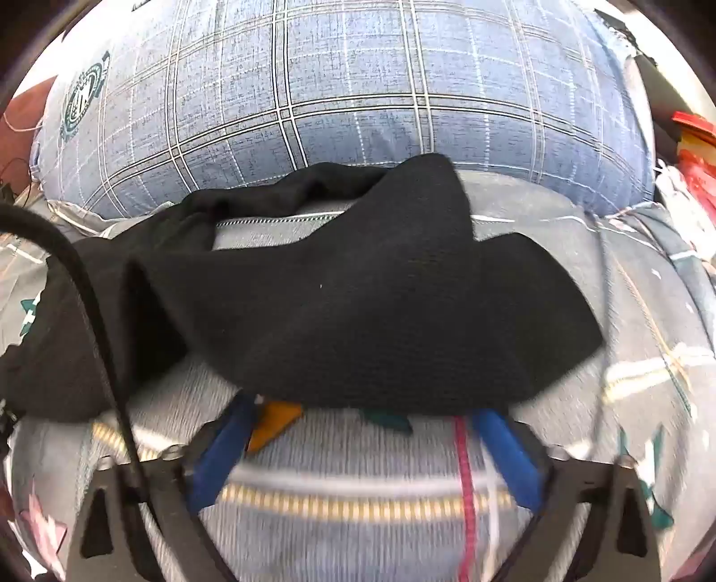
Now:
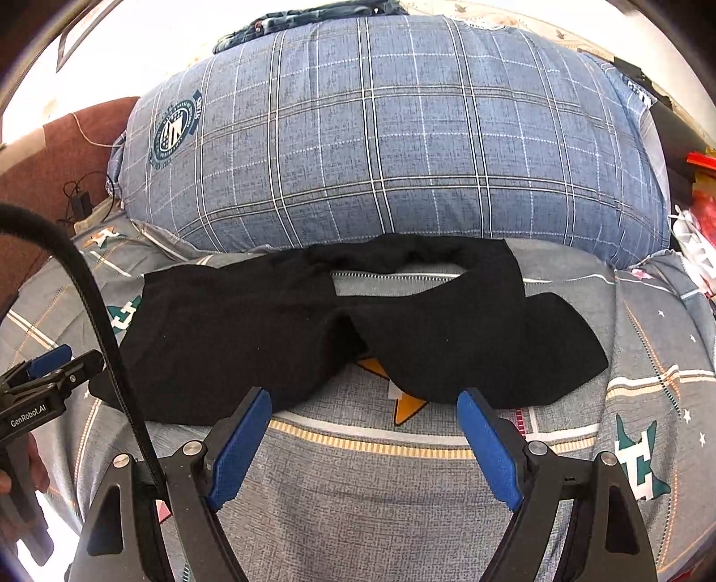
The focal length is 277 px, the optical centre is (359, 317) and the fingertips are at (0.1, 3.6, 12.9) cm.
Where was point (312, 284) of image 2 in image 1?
[185, 240]
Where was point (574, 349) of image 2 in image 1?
[556, 319]
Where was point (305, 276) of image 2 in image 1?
[178, 231]
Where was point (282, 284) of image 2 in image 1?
[157, 244]
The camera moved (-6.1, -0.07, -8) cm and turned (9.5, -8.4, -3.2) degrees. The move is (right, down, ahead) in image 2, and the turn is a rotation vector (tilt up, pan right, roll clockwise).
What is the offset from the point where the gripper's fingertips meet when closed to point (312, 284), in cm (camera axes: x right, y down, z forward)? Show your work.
Match in image 1: (185, 240)
Lens distortion: too large to triangulate
Depth ≈ 29.9 cm
Right of the camera = (x − centre x) × depth ÷ focal length = (312 − 359) × 29.9 ÷ 277 = -5.1 cm
Down from the camera = (y − centre y) × depth ÷ focal length = (284 − 317) × 29.9 ÷ 277 = -3.6 cm
From the fingertips = (right, down, depth) − fingertips = (-5.1, -3.6, 29.9) − (0.1, 3.6, 12.9) = (-5.2, -7.2, 17.0) cm
Between the fingers? no
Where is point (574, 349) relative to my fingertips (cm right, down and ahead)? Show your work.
Match in image 1: (556, 319)
Lens distortion: too large to triangulate
Depth ≈ 18.9 cm
Right of the camera ≈ 19.0 cm
Down from the camera ≈ 2.8 cm
From the fingertips = (right, down, depth) − fingertips = (19.0, 2.8, 18.9) − (0.1, 3.6, 12.9) = (18.9, -0.8, 6.0) cm
Between the fingers? no
